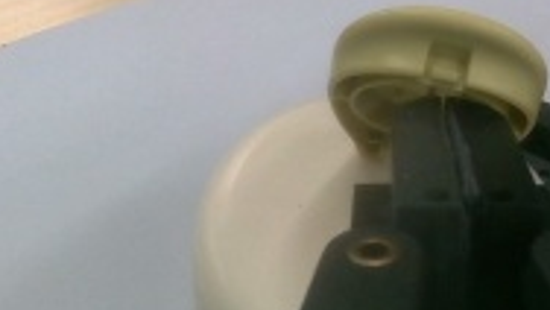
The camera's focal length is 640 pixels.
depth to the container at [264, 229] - 12.5 centimeters
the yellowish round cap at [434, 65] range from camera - 9.7 centimeters
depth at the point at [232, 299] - 11.7 centimeters
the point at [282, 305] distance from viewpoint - 11.2 centimeters
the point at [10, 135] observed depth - 28.9 centimeters
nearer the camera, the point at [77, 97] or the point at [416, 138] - the point at [416, 138]
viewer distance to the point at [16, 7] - 37.9 centimeters
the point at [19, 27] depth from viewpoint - 36.9 centimeters
